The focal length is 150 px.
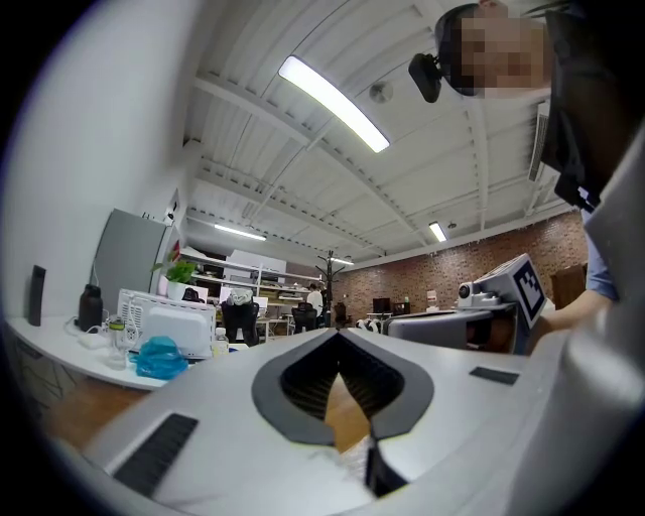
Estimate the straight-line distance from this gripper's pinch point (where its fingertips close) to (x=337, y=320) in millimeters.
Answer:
4795

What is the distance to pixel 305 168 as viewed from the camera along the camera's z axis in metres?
1.90

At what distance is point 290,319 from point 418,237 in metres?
3.57

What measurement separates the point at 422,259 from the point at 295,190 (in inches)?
141.60

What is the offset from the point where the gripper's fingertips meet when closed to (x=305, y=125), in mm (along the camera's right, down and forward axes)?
(-292, -1421, 1222)

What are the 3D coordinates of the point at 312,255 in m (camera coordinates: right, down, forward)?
(-0.592, 0.084, 4.601)

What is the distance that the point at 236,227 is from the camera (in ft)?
10.40

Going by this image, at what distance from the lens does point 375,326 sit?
122.69 inches

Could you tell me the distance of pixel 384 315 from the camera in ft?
11.72

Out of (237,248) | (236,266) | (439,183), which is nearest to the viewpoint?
(439,183)

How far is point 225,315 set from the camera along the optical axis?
61.70 inches

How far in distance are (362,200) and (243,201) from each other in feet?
7.00

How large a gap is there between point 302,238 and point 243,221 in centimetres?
152.1

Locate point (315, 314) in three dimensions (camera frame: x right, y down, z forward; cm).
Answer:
(-28.7, 109.9, 254.4)

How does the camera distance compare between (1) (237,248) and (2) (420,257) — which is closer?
(1) (237,248)

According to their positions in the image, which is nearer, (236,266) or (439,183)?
(439,183)

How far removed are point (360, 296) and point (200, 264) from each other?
4.54 metres

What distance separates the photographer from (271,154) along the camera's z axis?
1658 millimetres

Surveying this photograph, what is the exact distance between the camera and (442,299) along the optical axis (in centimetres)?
316.4

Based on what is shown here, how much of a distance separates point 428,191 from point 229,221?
4.06m

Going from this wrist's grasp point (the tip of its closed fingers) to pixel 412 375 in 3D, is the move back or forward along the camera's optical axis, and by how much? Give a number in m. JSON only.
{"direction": "back", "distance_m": 0.057}

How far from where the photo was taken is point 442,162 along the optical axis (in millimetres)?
1594

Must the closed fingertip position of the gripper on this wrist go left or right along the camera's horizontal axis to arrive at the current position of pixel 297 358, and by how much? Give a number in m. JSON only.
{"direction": "left", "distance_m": 0.025}

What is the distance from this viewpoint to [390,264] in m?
4.40

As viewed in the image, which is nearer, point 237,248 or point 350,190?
point 350,190

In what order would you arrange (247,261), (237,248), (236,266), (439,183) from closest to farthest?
(439,183) → (236,266) → (237,248) → (247,261)

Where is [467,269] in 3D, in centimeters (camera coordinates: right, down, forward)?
(322.6, 40.7, 291.3)
